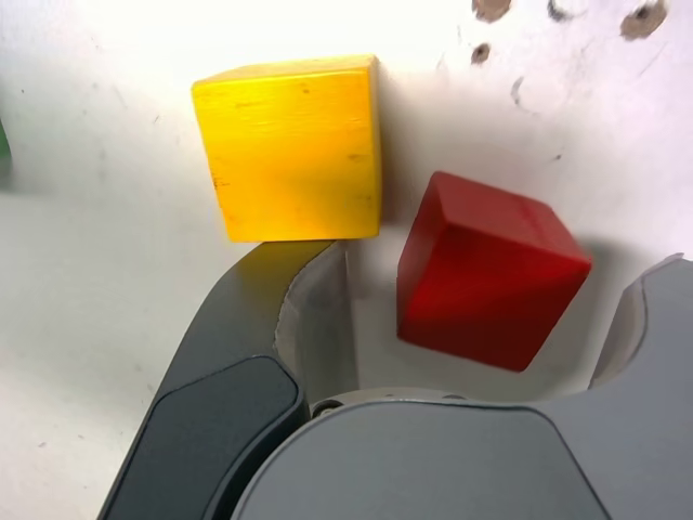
what depth is the surface at 439,62 at
(Unit: inches)
=> 4.8 inches.
Please compute the straight-line distance between the surface at 460,264 and the surface at 462,56. (Unit: inches)
=> 2.4 inches.
Give the depth of the surface at 462,56 relative to the camera. (Unit: inches)
=> 4.7 inches.
What's the camera's distance to the surface at 446,280? (Unit: inches)
=> 4.4 inches.
the camera and the surface at 620,24 less than 3.2 inches apart?
=> No.
